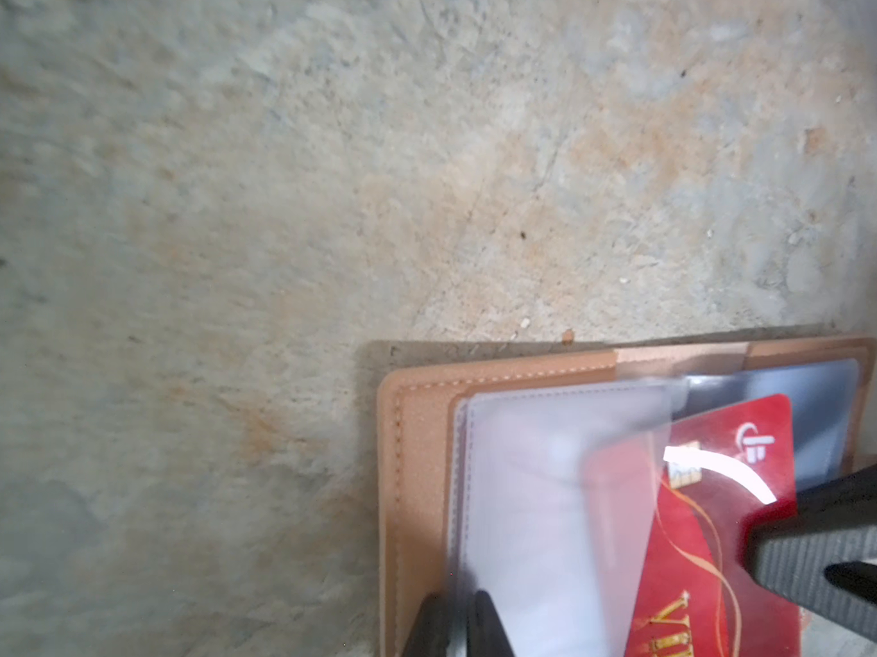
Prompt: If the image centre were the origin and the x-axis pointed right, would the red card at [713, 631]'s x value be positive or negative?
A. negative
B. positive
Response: B

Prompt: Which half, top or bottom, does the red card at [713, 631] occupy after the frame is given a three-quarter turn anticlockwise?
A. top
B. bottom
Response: B

